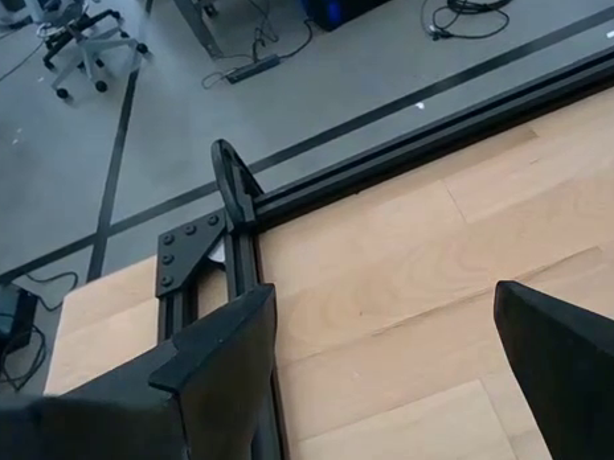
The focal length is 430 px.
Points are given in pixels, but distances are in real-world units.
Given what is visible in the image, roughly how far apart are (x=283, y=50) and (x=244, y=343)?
2.324m

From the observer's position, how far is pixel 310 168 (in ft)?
5.302

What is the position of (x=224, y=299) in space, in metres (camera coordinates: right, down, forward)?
(-0.059, 0.051, 0.318)

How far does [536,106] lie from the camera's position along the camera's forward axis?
30.6 centimetres

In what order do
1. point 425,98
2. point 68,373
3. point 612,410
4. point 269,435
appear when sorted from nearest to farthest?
point 612,410, point 269,435, point 68,373, point 425,98

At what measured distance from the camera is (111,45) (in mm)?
2916

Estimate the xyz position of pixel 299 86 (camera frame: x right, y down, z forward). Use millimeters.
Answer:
(-28, -653, 1965)

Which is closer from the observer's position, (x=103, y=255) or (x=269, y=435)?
(x=269, y=435)

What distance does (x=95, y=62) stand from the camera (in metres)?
2.984

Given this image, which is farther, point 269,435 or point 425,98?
point 425,98

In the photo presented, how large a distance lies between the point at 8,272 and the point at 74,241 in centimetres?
34.8

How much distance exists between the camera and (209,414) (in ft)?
0.239

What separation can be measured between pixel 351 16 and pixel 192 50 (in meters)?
1.026

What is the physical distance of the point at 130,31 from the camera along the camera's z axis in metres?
3.167

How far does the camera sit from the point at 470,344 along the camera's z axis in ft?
0.777

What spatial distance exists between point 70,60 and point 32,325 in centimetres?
222.9

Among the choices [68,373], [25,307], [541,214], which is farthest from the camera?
[25,307]

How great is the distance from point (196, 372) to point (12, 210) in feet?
8.870

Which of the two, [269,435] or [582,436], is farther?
[269,435]

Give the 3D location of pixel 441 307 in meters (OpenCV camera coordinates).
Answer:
(0.083, 0.048, 0.257)

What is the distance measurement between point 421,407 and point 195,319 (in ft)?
0.554

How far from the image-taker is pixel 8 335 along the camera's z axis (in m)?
1.616

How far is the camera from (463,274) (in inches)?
10.35
